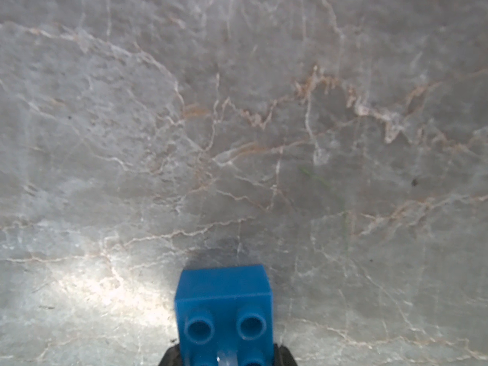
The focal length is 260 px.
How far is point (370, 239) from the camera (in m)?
0.10
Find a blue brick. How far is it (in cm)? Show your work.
Location: (223, 302)
Endpoints: (182, 356), (273, 354)
Size in pixels = √((273 − 182)² + (356 − 354)²) = 91 px
True size ≈ 3.1 cm
Depth = focal length × true size ÷ size in pixels = 260 × 3.1 ÷ 91 = 8.9 cm
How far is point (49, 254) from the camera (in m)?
0.10
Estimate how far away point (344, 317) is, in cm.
10.7
